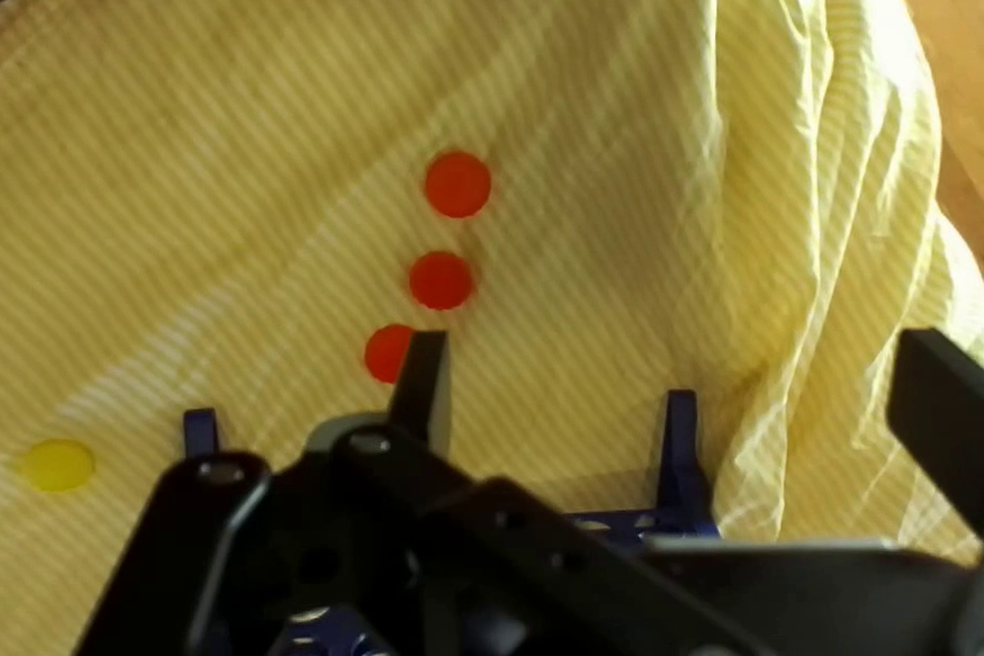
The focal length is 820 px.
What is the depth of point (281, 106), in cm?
38.2
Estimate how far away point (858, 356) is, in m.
0.453
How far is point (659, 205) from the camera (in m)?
0.396
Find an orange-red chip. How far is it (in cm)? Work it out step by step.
Location: (459, 179)
Edges: (424, 184), (490, 184)
Apparent span = 490 - 424 = 66 px
Real span ≈ 3.2 cm
Distance from the camera = focal length * real span / apparent span = 820 * 3.2 / 66 = 39.8 cm
